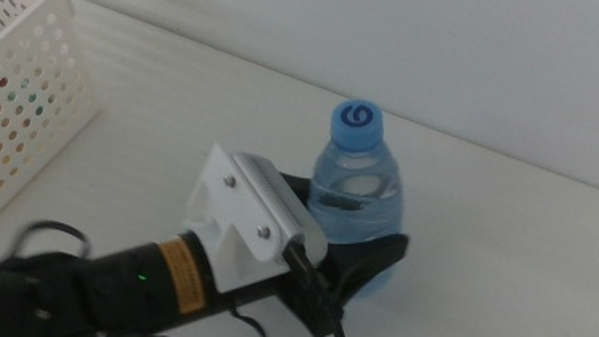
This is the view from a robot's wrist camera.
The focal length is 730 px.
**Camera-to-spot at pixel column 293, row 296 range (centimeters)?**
~45.5 centimetres.

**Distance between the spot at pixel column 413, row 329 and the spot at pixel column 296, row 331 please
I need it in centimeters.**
~8.8 centimetres.

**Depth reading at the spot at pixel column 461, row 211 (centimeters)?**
~60.7 centimetres.

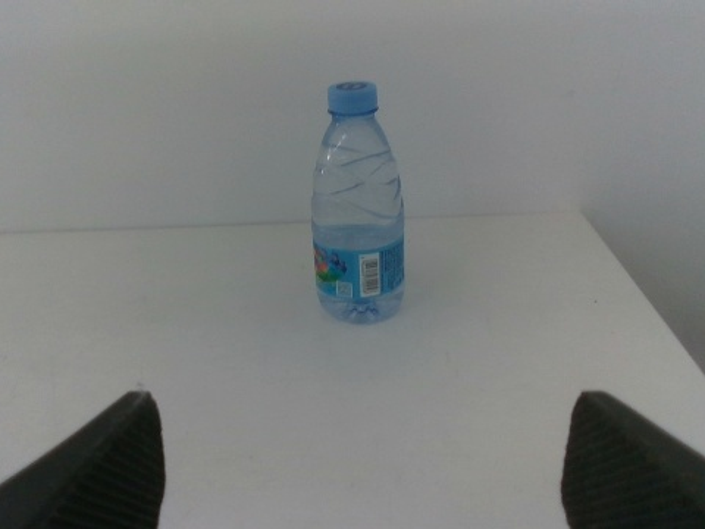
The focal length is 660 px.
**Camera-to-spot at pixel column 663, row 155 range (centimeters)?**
~61.1 centimetres.

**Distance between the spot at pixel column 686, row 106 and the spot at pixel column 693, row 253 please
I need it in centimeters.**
~15.1 centimetres.

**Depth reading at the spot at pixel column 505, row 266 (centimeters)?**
~55.4 centimetres.

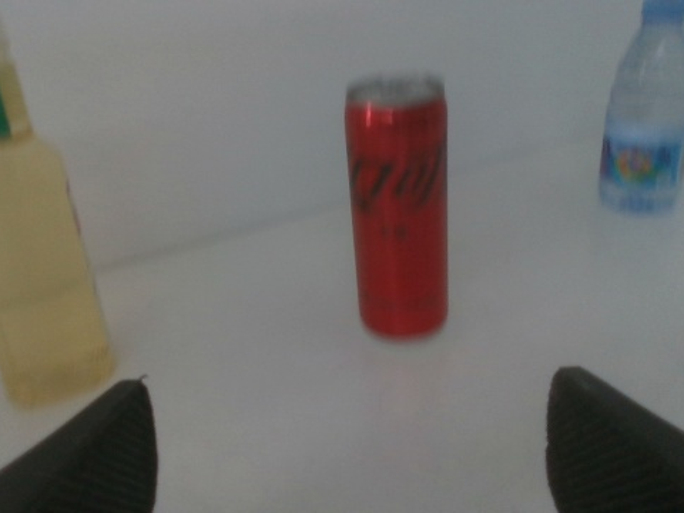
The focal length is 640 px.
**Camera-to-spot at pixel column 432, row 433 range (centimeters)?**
~33.6 centimetres.

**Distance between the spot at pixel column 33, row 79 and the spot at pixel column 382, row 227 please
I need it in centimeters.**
~27.9 centimetres.

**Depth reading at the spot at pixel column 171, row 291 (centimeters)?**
~50.0 centimetres.

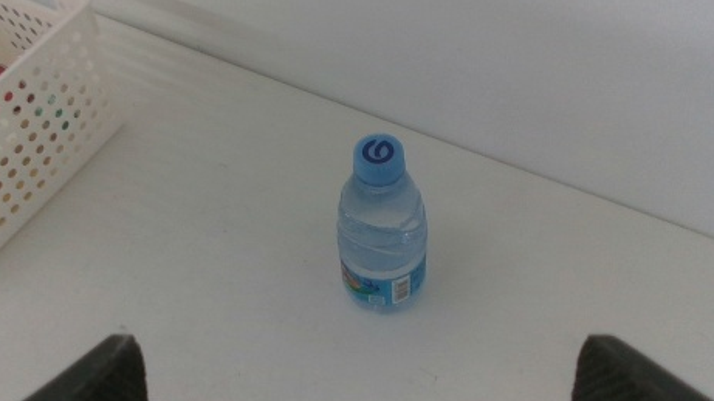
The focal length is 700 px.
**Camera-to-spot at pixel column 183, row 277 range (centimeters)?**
~58.6 centimetres.

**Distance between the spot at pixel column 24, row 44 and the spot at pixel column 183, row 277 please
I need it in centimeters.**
~30.0 centimetres.

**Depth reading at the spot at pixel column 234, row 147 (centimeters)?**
~67.0 centimetres.

